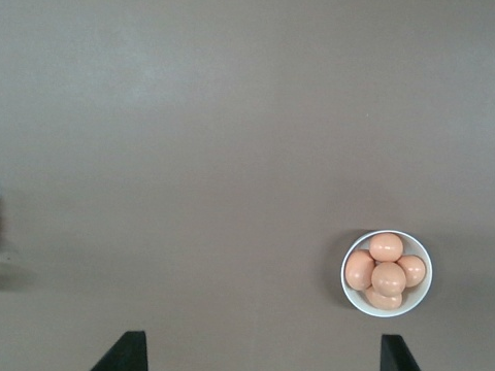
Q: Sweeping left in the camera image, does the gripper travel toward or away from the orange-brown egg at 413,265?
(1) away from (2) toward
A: 1
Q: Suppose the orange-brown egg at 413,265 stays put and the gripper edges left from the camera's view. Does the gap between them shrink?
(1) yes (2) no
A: 2
